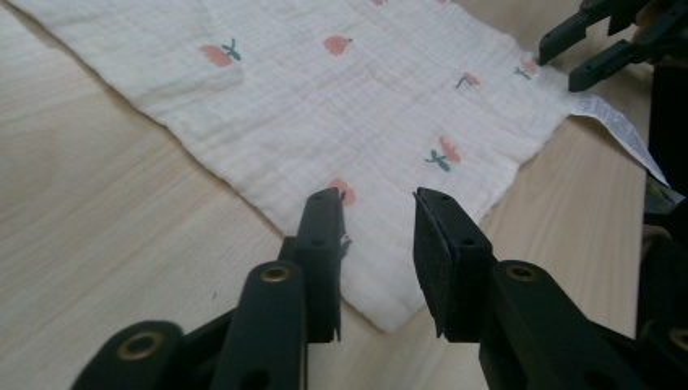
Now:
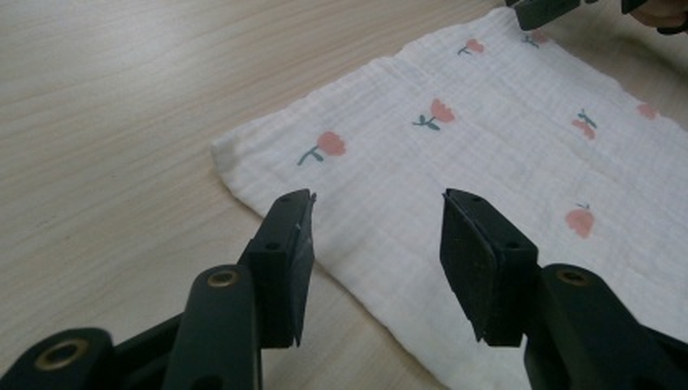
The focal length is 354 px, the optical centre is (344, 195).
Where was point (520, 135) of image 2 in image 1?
[381, 51]
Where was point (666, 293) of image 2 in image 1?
[504, 174]
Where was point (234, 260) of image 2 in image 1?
[58, 150]
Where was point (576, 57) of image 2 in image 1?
out of view
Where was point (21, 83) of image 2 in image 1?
out of view
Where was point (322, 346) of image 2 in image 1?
[156, 223]
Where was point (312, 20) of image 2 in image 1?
out of view
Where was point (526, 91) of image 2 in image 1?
[391, 17]
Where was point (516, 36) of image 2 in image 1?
out of view
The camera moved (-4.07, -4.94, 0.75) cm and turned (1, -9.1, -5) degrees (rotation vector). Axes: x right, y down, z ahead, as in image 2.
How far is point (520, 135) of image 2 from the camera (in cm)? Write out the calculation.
Match in image 1: (381, 51)
Lens distortion: small
With the camera's turn undone = (381, 51) rotated by (-1, 9.1, 5) degrees = (451, 60)
Shift in y = 60 - 135 = -75 px
Pixels from centre = 60 - 195 = -135 px
Depth = (focal length * move down - pixels from centre * move ahead) / shift = (354 * (-4.94) - (-135) * 0.75) / (-75) = (-1748.76 - (-101.25)) / (-75) = -1647.51 / (-75) = 22.0 cm
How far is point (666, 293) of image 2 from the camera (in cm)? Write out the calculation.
Match in image 1: (504, 174)
Lens distortion: small
With the camera's turn undone = (504, 174) rotated by (-1, 9.1, 5) degrees = (579, 196)
Shift in y = 196 - 293 = -97 px
Pixels from centre = 196 - 195 = 1 px
Depth = (focal length * move down - pixels from centre * move ahead) / shift = (354 * (-4.94) - 1 * 0.75) / (-97) = (-1748.76 - 0.75) / (-97) = -1749.51 / (-97) = 18.0 cm
